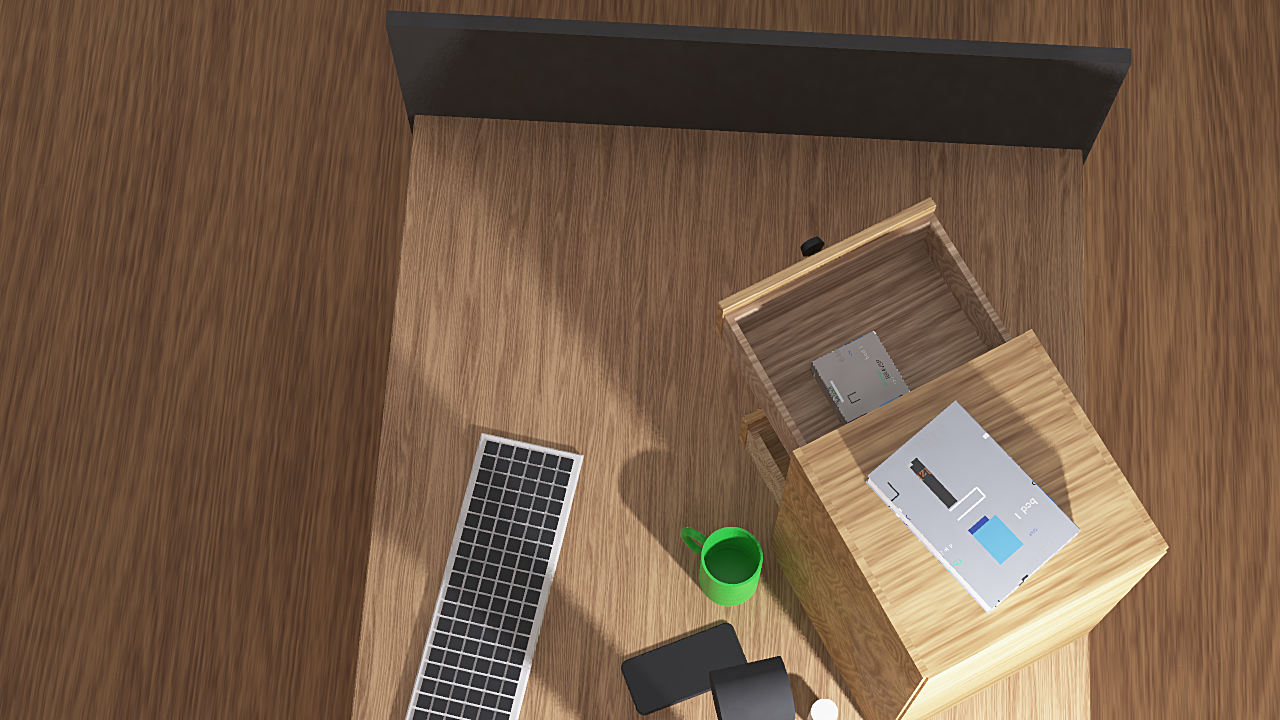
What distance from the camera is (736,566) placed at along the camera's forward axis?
252.4cm

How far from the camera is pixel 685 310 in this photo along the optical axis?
264.0 centimetres

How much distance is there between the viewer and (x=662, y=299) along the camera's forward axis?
2.645m

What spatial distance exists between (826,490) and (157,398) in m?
1.486

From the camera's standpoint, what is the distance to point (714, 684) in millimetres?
2146

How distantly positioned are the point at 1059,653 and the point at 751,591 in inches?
14.91

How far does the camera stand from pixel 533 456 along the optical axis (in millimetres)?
2558

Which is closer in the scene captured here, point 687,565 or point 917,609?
point 917,609

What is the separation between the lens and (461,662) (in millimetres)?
2472

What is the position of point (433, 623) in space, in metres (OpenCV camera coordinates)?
(-0.248, 0.317, 2.491)

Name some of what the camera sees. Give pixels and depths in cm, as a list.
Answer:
- box (858, 378): 225.3 cm
- book (972, 506): 210.9 cm

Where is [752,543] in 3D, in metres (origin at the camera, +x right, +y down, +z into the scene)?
(0.133, 0.217, 2.453)

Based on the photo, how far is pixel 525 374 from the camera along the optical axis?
2.612 metres

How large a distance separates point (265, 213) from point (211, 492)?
1.561 feet

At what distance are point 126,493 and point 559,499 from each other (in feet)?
3.212

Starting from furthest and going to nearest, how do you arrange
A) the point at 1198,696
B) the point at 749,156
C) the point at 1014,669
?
the point at 1198,696 → the point at 749,156 → the point at 1014,669

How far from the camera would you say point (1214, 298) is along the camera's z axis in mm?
3328

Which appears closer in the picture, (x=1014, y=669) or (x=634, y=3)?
(x=1014, y=669)
